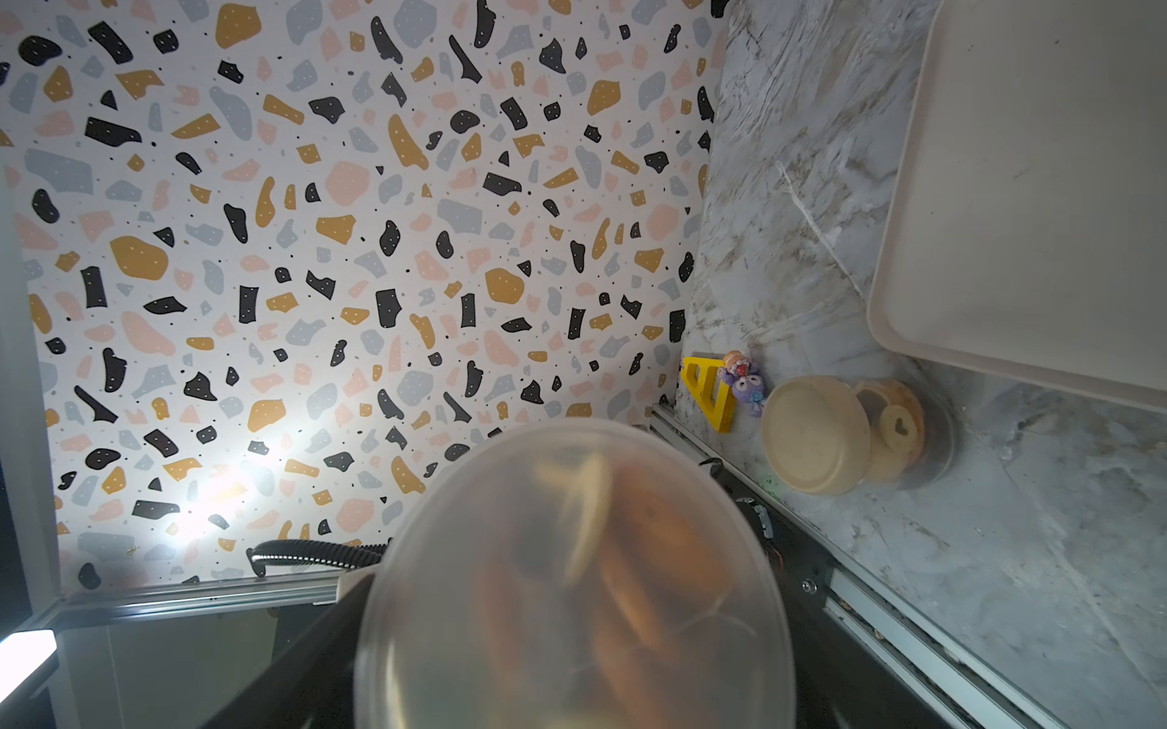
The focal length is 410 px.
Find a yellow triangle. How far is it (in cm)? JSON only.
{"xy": [699, 368], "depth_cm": 62.8}
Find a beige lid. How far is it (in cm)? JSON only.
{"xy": [816, 431], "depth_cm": 28.9}
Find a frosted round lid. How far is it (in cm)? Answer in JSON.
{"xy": [524, 641], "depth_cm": 8.0}
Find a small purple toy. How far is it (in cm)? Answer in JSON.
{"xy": [739, 373], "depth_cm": 50.0}
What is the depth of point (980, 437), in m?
0.29
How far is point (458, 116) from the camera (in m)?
0.61
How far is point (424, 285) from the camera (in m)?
0.65
